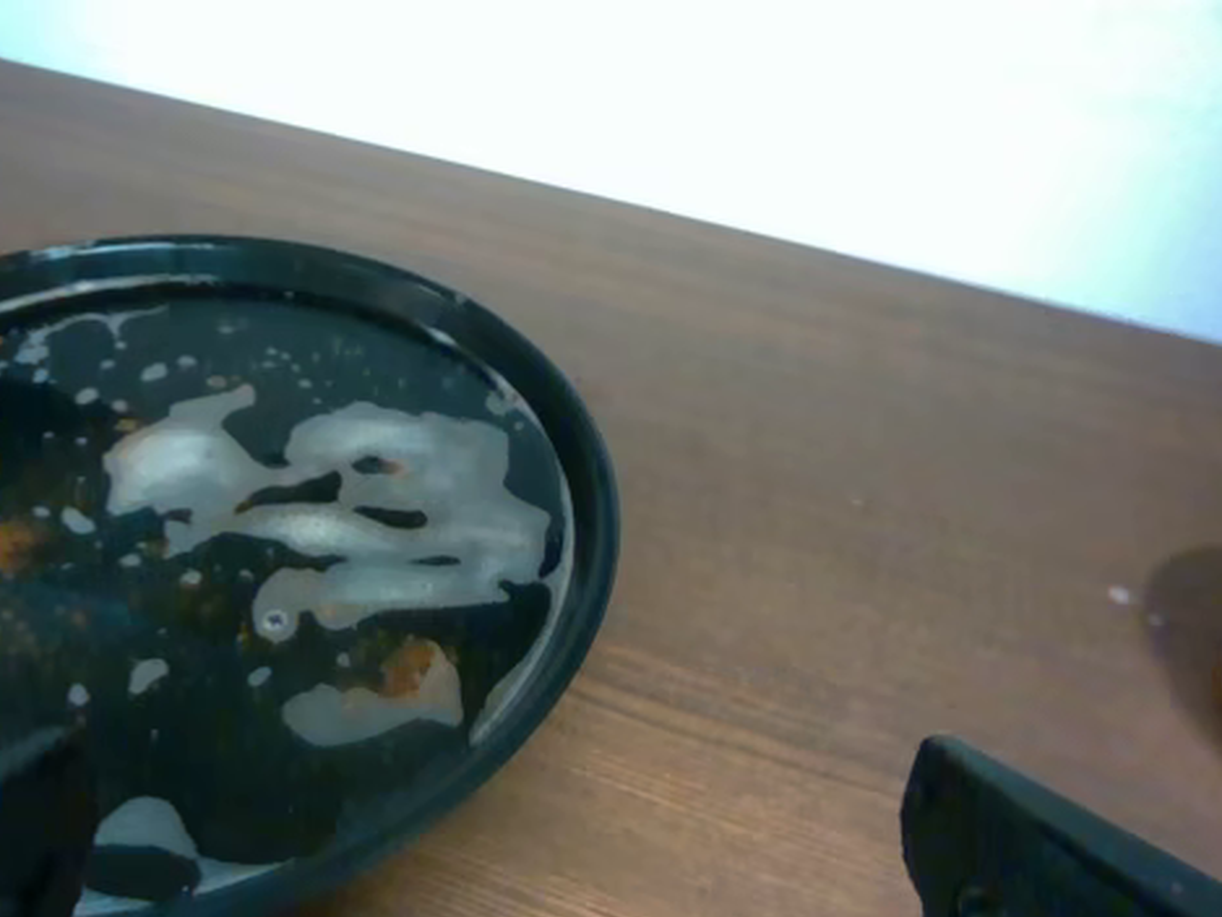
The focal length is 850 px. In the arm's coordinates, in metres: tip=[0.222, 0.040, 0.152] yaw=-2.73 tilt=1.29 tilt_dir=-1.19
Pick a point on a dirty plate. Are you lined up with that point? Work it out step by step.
Dirty plate: at (157, 491)
Going straight down, the gripper lands: below the picture
Error right in the picture ~ -0.122 m
Error up in the picture ~ 0.202 m
Picture right, in the arm's axes = (cos(yaw), sin(yaw)) = (cos(-2.73), sin(-2.73)) = (-0.916, -0.400)
Picture up, in the arm's axes = (-sin(yaw), cos(yaw)) = (0.400, -0.916)
Move = error right * picture right + error up * picture up = -0.122 * (-0.916, -0.400) + 0.202 * (0.400, -0.916) = (0.193, -0.136) m
Target = tip + move = (0.222, 0.040) + (0.193, -0.136) = (0.415, -0.096) m
Length of the move = sqrt(0.193**2 + (-0.136)**2) = 0.236 m
Lined up (within 0.02 m)? 0.236 >= 0.02, so no
